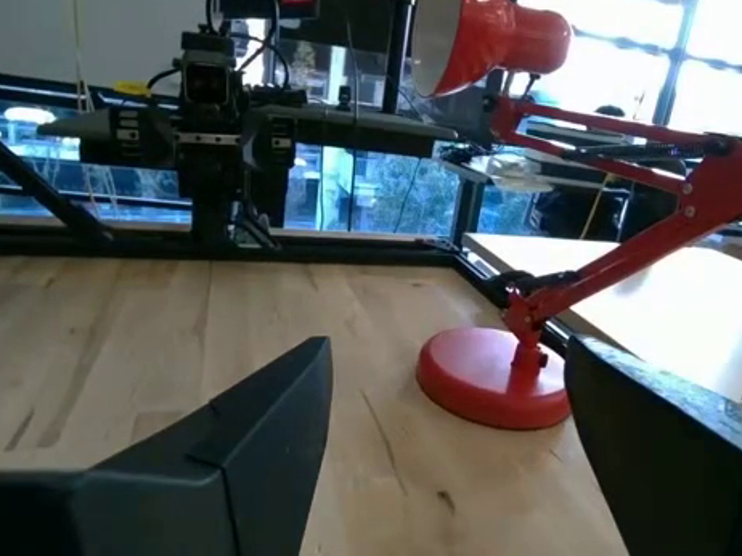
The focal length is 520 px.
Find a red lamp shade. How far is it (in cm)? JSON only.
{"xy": [479, 34], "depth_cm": 42.5}
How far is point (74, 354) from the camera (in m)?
0.45
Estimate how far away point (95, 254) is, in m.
0.68
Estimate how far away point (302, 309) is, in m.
0.61
